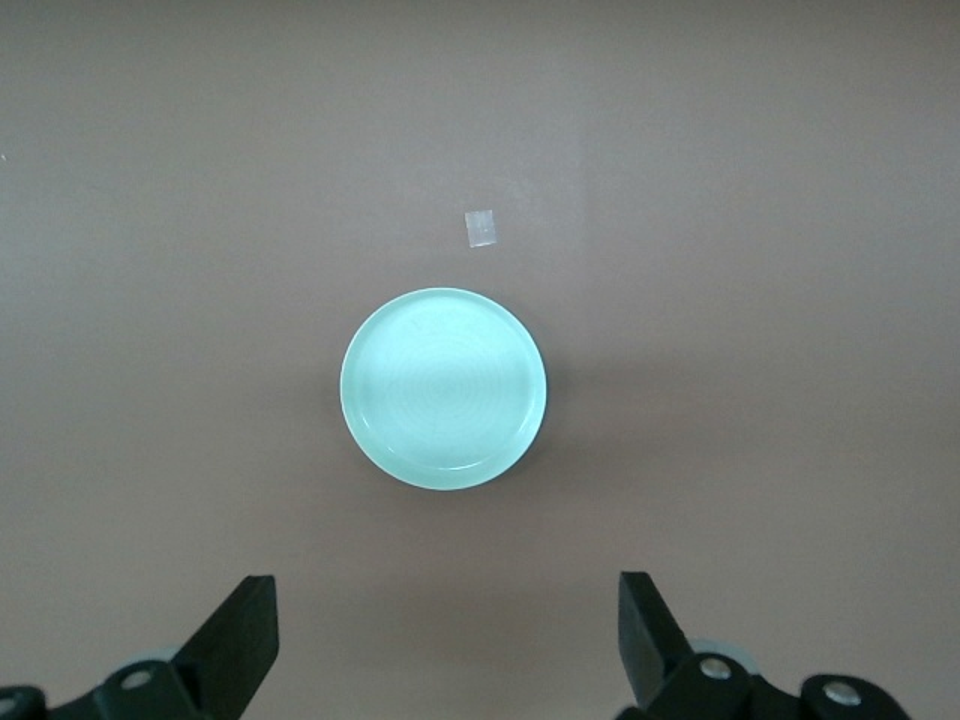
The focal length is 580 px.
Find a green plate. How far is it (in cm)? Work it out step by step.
Position in the image: (441, 378)
Opposite edges: (370, 316), (515, 461)
Apparent size = √((515 − 370)² + (461 − 316)²) = 205 px
True size ≈ 18.6 cm
Depth = focal length × true size ÷ apparent size = 580 × 18.6 ÷ 205 = 52.6 cm
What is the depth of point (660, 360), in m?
0.525
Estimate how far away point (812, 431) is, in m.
0.531
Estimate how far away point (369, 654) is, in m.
0.582
